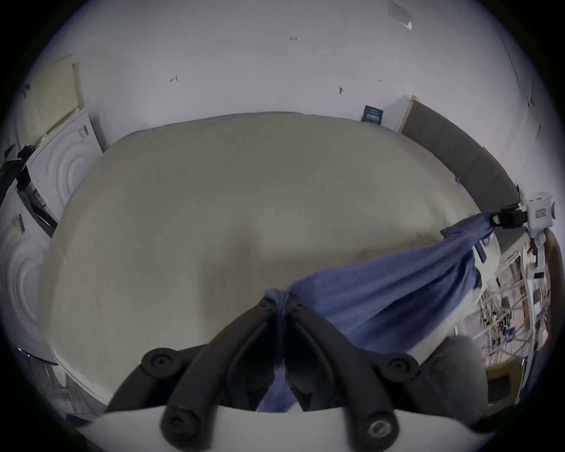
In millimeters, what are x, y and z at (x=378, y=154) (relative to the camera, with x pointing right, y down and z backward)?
(406, -304, -589)

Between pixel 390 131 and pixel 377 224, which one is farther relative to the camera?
pixel 390 131

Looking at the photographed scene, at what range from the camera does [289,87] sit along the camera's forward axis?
0.74m

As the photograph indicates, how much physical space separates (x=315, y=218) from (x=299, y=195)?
7.4cm

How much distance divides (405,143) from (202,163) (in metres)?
1.11

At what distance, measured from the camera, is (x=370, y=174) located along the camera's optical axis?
47.9 centimetres

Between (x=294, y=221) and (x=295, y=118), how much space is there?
0.71 m

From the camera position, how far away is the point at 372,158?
1.825 ft

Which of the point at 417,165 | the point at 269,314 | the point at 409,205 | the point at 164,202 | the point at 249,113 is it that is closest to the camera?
the point at 269,314

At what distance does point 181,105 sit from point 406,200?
3.837ft

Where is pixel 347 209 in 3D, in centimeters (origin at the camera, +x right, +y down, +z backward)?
(15.1, -4.0, -37.0)

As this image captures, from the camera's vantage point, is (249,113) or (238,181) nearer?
(238,181)

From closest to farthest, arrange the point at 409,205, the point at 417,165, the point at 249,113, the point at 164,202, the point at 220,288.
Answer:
the point at 220,288 < the point at 164,202 < the point at 409,205 < the point at 417,165 < the point at 249,113

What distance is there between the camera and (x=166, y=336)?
18.0 cm

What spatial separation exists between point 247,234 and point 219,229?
58 millimetres

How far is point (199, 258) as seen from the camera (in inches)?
10.54

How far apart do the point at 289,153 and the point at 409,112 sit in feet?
3.81

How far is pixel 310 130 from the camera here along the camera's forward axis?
0.66 m

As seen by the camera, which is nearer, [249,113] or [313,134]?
[313,134]

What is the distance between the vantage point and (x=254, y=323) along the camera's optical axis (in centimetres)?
7.4

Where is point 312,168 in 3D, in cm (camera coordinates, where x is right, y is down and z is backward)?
(8.5, -16.8, -45.9)

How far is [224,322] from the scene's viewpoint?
0.691 feet

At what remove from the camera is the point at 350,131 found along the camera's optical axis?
719 millimetres
